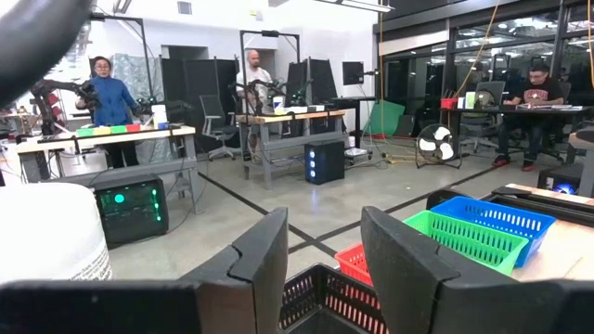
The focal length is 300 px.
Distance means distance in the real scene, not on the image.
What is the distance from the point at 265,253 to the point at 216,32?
609.0 centimetres

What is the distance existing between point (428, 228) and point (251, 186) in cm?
352.1

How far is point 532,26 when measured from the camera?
12.064 ft

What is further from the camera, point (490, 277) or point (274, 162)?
point (274, 162)

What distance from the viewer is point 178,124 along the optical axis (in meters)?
2.960

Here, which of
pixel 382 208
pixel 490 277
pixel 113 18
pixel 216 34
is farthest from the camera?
pixel 216 34

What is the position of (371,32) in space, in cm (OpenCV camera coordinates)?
(124.3, -235.6, 511.6)

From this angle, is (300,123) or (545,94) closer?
(545,94)

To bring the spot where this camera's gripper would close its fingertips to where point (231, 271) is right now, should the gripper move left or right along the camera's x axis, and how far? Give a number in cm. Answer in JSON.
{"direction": "left", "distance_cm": 2.4}

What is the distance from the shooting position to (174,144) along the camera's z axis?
3288 millimetres

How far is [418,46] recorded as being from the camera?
4702 millimetres

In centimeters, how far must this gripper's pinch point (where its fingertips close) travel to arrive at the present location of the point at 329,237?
236.7

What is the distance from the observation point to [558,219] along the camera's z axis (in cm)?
58.8

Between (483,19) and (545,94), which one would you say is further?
(483,19)

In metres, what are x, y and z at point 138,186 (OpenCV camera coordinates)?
(-1.345, 0.144, 2.510)

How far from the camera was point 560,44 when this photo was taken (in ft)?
11.237

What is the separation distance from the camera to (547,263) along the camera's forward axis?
445 mm

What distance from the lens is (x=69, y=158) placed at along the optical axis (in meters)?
2.804

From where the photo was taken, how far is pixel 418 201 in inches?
120.94

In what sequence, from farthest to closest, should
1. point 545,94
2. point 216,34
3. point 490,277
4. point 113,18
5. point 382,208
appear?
point 216,34
point 113,18
point 545,94
point 382,208
point 490,277

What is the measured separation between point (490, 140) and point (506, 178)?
1.002 m

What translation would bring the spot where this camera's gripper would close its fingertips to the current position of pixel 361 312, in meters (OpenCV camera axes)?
(0.059, 0.140, 0.224)

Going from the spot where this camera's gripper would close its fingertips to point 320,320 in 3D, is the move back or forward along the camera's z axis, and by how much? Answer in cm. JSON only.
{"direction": "forward", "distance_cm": 25.0}

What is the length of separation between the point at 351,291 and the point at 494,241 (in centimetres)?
25.1

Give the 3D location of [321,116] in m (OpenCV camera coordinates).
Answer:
(0.303, -0.715, 4.041)

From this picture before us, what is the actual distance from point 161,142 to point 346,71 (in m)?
2.754

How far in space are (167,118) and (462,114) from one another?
12.424 ft
